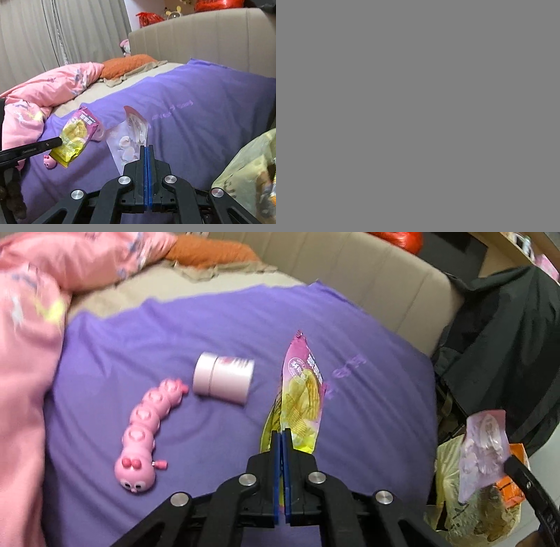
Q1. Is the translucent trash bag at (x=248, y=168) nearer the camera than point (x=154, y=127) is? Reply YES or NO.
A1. YES

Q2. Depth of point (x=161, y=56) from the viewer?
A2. ~1157 mm

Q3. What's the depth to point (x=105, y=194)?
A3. ~67 mm

